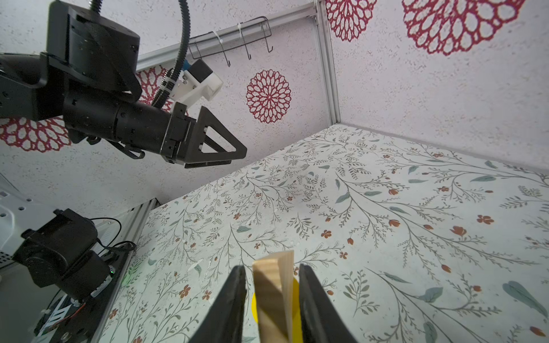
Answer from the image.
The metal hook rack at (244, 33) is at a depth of 57.2 centimetres.
